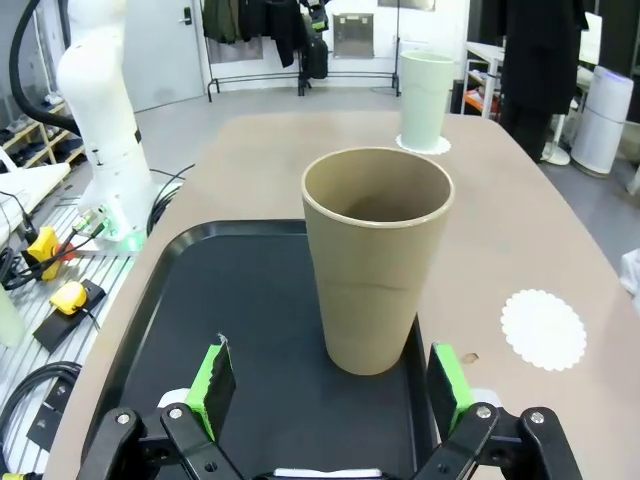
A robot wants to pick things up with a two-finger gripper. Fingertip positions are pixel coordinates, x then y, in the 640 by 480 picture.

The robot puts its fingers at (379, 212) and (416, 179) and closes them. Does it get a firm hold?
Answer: Yes

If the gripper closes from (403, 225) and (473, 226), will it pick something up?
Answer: Yes

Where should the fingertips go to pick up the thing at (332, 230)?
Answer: [[296, 245], [454, 244]]

